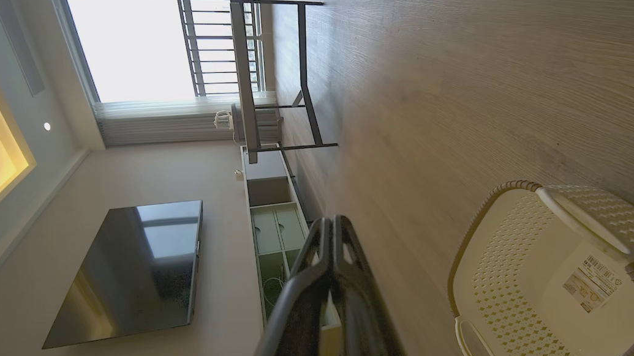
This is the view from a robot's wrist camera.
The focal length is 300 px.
The Euclidean distance from the low cabinet seen at 272,220 to the wall television seen at 128,271 measures 1.0 m.
The distance between the lens and the low cabinet seen at 272,220 is 2.0 m.
From the spot at pixel 549,0 to the spot at pixel 283,216 it is 1.8 m.
The camera sees the wall television seen at 128,271 at a depth of 2.0 m.
The spot at pixel 602,127 and the spot at pixel 56,303 differ in depth, and the closer of them is the spot at pixel 602,127.
The distance between the lens and the spot at pixel 283,216 is 2.0 m.
Along the camera's viewing axis, the spot at pixel 259,211 is 2.1 m out.
